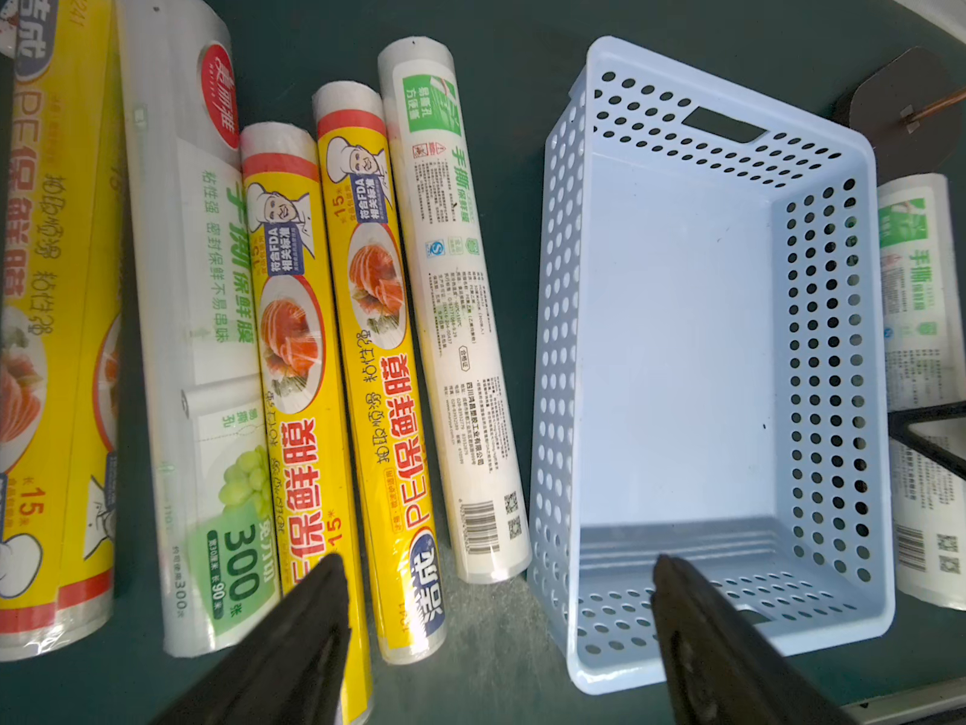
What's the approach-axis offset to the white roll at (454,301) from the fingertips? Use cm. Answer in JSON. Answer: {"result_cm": 15.6}
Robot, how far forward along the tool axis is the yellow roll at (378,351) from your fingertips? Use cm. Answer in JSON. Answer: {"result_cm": 13.5}
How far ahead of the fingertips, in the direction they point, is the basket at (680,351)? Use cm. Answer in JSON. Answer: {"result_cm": 22.9}
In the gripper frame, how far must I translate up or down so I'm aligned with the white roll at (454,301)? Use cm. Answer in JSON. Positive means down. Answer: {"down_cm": -0.7}
